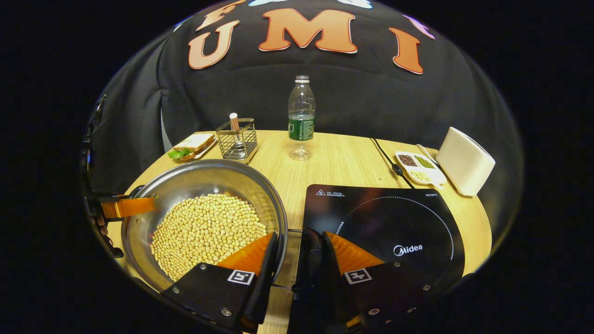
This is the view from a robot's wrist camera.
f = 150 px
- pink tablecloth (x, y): Not in view.
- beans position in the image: <208, 230>
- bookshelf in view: No.
